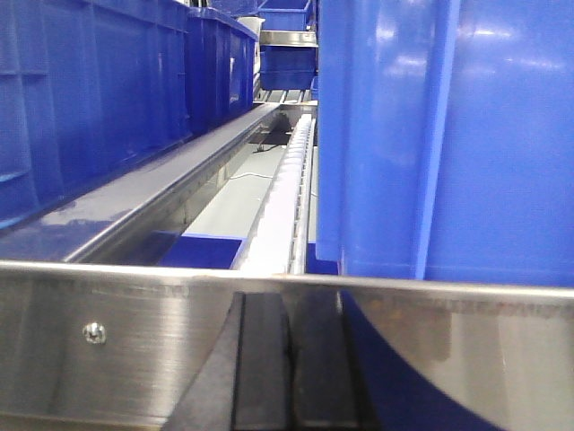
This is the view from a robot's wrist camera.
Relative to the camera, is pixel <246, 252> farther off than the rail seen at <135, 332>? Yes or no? yes
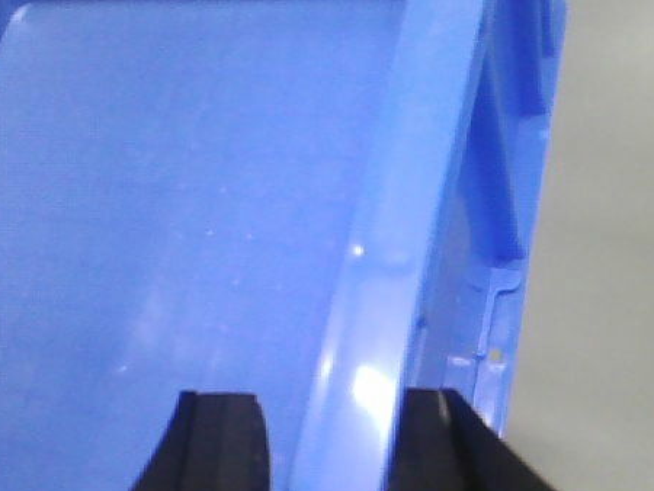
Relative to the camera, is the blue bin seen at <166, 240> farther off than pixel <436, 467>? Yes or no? yes
